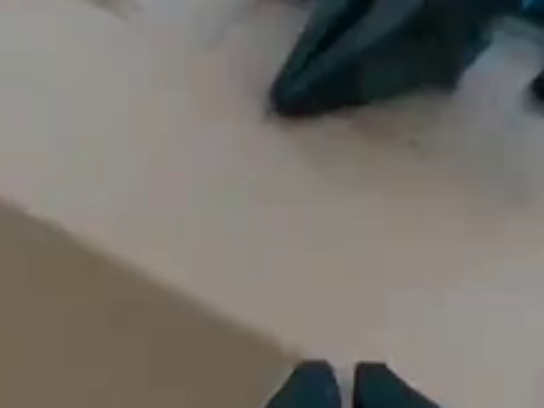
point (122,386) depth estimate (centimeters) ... 27
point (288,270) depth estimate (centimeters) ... 25
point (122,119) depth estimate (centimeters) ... 29
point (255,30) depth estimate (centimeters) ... 36
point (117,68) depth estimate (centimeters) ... 31
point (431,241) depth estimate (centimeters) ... 27
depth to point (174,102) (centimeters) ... 30
